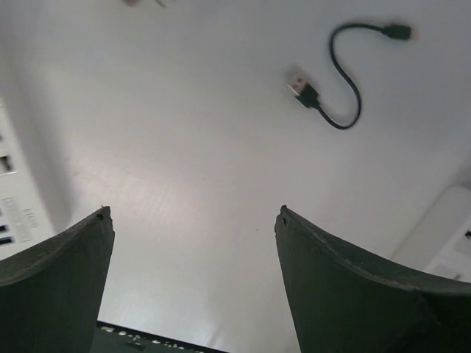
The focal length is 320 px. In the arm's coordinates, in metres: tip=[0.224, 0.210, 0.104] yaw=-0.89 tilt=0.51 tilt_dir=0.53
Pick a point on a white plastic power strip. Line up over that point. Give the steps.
White plastic power strip: pixel (12, 196)
Where the gripper would land: (185, 150)
Gap right in the image: about -0.115 m
Gap up in the image: about -0.019 m
Image right, in the arm's axes = (cos(yaw), sin(yaw)) = (cos(-0.89), sin(-0.89)) = (0.629, -0.777)
Image up, in the arm's axes = (-sin(yaw), cos(yaw)) = (0.777, 0.629)
Move = gap right * image right + gap up * image up = -0.115 * (0.629, -0.777) + (-0.019) * (0.777, 0.629) = (-0.087, 0.077) m
New position = tip + move = (0.224, 0.210) + (-0.087, 0.077) = (0.137, 0.287) m
Distance to move = sqrt((-0.087)^2 + 0.077^2) = 0.116 m
Lined up to begin with (within 0.02 m)? 0.116 >= 0.02, so no
